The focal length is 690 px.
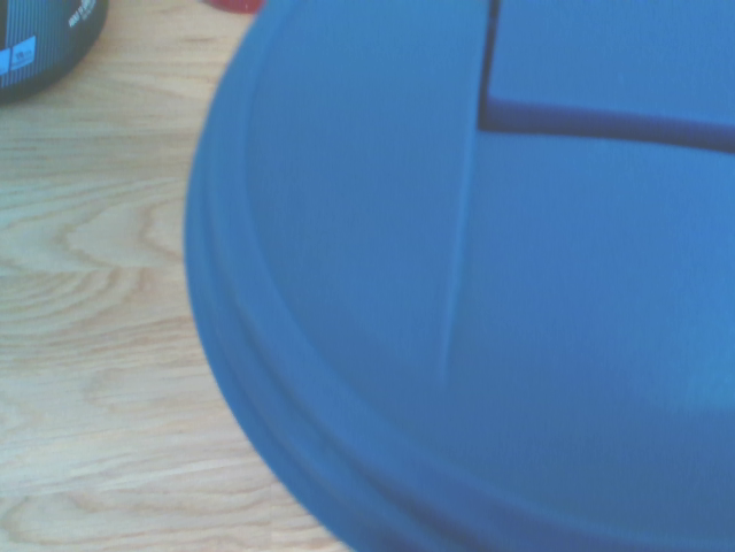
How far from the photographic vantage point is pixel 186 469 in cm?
28.6

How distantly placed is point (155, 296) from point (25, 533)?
10.8 cm

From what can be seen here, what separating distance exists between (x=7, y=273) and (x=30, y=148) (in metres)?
0.07

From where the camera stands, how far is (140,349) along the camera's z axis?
0.31 metres

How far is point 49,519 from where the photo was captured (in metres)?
0.28

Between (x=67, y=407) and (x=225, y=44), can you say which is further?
(x=225, y=44)

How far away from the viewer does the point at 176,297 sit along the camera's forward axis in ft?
1.05

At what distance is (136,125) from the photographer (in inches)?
14.28

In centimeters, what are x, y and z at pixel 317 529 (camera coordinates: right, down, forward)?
(-2.0, 10.3, 27.6)

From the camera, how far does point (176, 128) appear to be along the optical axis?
0.36 metres

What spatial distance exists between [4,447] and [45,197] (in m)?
0.12

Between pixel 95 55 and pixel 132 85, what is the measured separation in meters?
0.03

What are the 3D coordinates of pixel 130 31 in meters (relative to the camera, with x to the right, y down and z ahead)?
(-0.133, -0.132, 0.390)

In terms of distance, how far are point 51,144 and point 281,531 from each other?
0.736ft

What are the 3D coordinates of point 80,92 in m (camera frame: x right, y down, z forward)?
(-0.152, -0.093, 0.371)

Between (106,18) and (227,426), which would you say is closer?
(227,426)

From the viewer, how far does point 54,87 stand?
37.2cm

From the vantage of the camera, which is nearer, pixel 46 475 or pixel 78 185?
pixel 46 475

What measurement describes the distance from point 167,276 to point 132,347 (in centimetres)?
3.7

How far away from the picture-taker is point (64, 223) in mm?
336

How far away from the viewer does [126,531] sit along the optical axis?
27.5 centimetres
